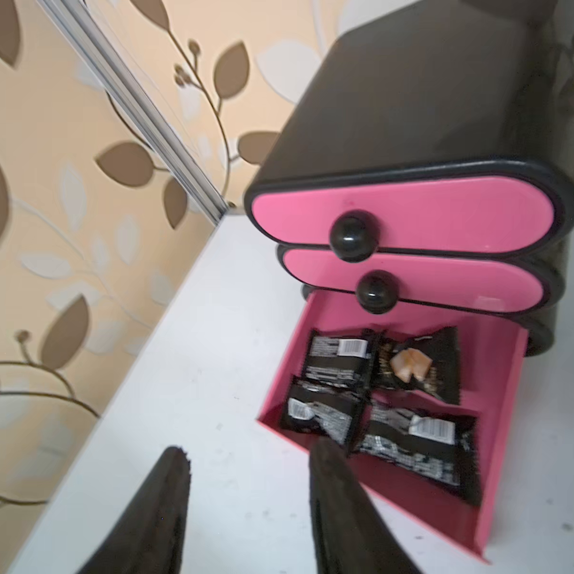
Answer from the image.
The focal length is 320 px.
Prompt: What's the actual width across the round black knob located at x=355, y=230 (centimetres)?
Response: 2.8 cm.

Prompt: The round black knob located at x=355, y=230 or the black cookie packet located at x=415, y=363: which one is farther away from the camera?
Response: The black cookie packet.

